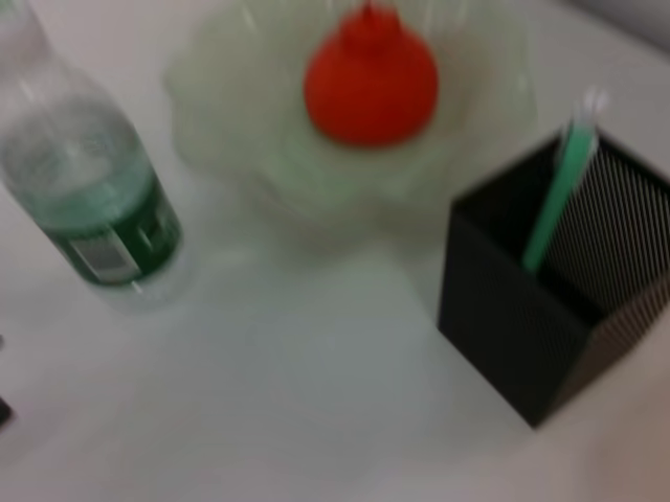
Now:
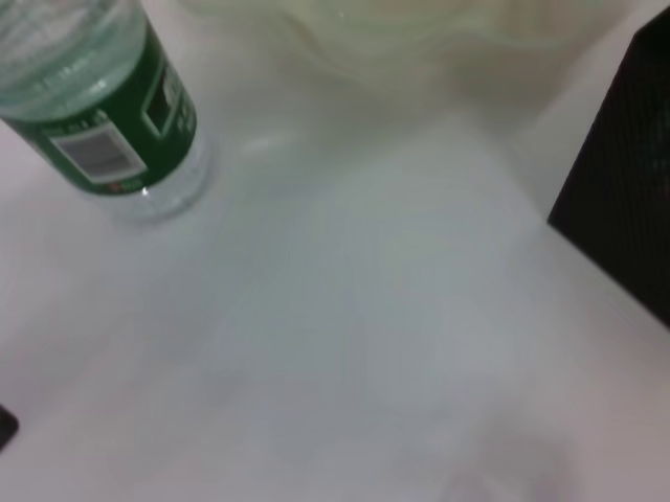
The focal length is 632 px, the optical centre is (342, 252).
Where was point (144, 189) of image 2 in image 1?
[136, 285]
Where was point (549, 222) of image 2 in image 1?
[437, 328]
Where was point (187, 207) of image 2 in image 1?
[167, 302]
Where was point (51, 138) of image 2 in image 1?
[71, 242]
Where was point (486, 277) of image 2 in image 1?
[387, 367]
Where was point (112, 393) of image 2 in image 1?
[89, 442]
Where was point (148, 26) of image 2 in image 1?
[150, 172]
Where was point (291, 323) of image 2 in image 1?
[235, 395]
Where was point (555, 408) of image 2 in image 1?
[429, 470]
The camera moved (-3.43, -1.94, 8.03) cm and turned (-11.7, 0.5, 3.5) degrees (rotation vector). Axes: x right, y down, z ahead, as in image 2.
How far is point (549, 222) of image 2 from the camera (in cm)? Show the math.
Same point in image 1: (437, 328)
Lens distortion: small
Corrected for the turn = (437, 328) rotated by (11.7, -0.5, -3.5) degrees = (432, 193)
Disparity in x = 432 - 549 = -117 px
Pixels from centre = 432 - 342 = 90 px
Depth = (focal length * move right - pixels from centre * move ahead) / disparity = (632 * (-3.43) - 90 * 8.03) / (-117) = (-2167.76 - 722.7) / (-117) = -2890.46 / (-117) = 24.7 cm
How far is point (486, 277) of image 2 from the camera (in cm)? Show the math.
Same point in image 1: (387, 367)
Lens distortion: small
Corrected for the turn = (387, 367) rotated by (11.7, -0.5, -3.5) degrees = (384, 234)
Disparity in x = 384 - 486 = -102 px
Pixels from centre = 384 - 342 = 42 px
Depth = (focal length * move right - pixels from centre * move ahead) / disparity = (632 * (-3.43) - 42 * 8.03) / (-102) = (-2167.76 - 337.26) / (-102) = -2505.02 / (-102) = 24.6 cm
